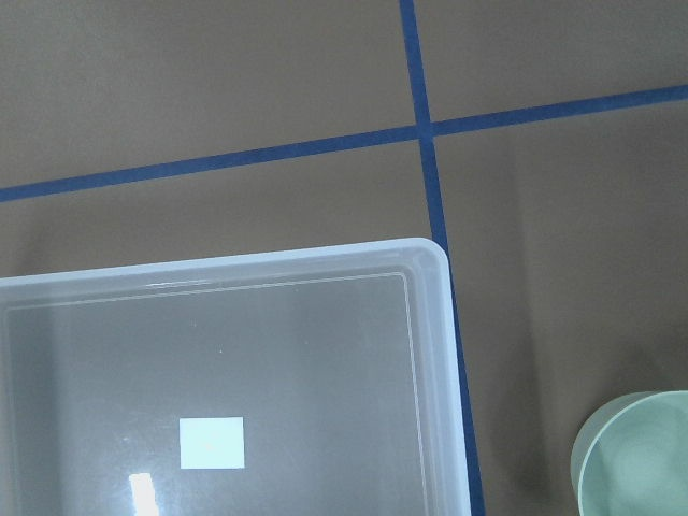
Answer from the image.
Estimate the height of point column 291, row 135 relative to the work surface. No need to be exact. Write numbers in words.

zero centimetres

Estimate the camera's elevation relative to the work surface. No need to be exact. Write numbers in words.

thirty-five centimetres

